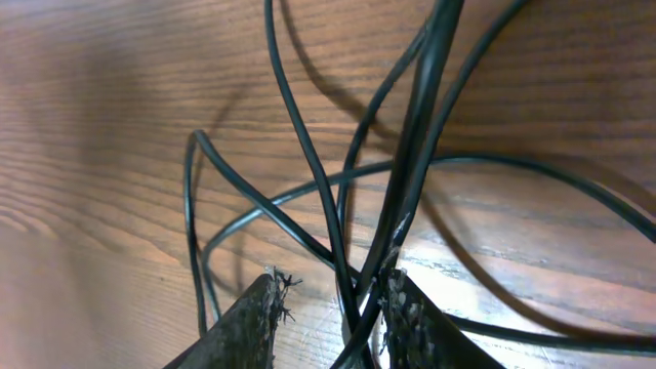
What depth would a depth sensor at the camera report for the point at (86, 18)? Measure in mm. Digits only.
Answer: 255
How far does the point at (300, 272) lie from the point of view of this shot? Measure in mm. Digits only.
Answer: 181
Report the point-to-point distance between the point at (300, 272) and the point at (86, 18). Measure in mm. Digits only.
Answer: 257
